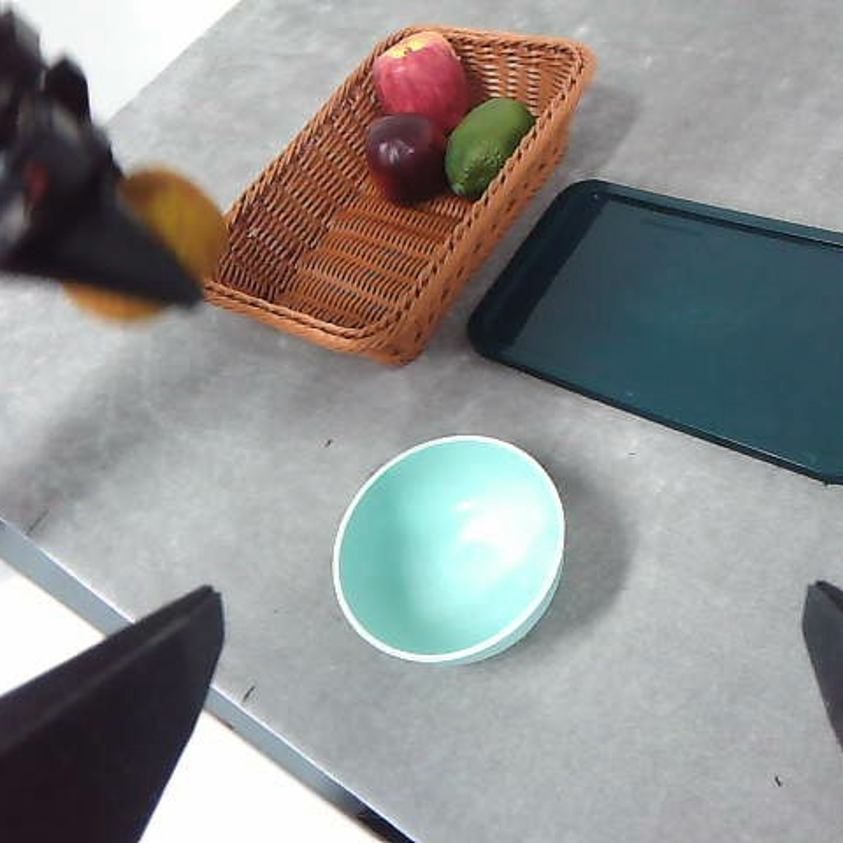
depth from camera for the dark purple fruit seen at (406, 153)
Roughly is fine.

~56 cm

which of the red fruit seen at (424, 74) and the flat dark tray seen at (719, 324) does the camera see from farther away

The red fruit

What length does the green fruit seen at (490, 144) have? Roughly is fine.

~8 cm

